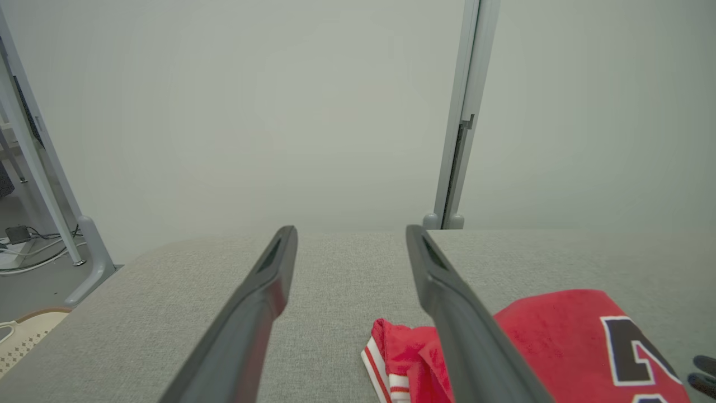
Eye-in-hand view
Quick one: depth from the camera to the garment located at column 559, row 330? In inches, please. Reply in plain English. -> The distance between the lens and the garment located at column 559, row 330 is 7.3 inches.
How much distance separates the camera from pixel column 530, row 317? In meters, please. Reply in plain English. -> The depth of pixel column 530, row 317 is 0.192 meters.
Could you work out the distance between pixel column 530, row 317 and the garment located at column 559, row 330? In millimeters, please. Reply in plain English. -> Taking depth into account, pixel column 530, row 317 and the garment located at column 559, row 330 are 19 millimeters apart.
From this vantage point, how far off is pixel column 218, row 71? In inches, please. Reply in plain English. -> The camera is separated from pixel column 218, row 71 by 23.5 inches.
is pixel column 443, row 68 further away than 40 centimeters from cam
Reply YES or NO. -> YES
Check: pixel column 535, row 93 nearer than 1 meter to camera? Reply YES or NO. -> YES
